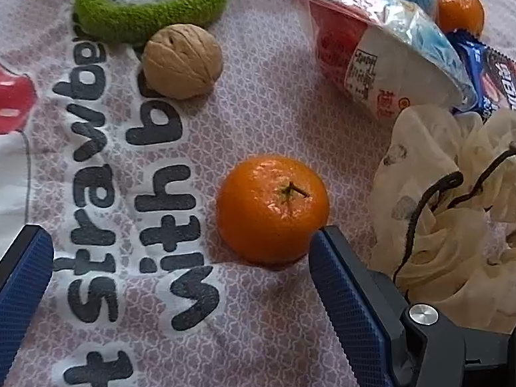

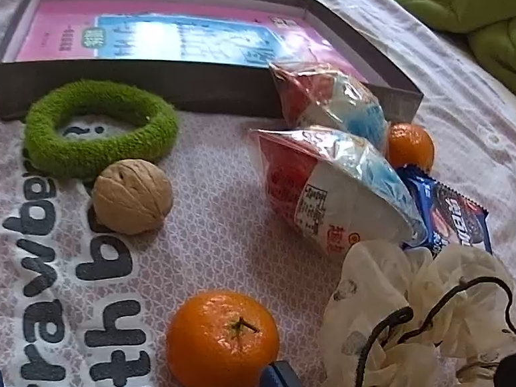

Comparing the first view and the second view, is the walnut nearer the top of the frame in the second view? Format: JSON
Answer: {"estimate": "no"}
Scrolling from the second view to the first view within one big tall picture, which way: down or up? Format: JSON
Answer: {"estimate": "down"}
